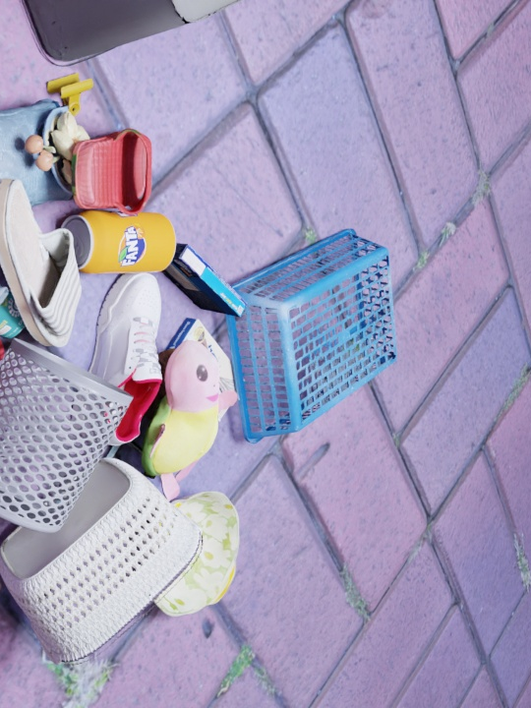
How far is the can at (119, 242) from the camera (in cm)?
115.4
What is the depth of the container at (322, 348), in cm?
143.6
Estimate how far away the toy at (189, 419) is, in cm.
122.4
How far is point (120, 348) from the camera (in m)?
1.14
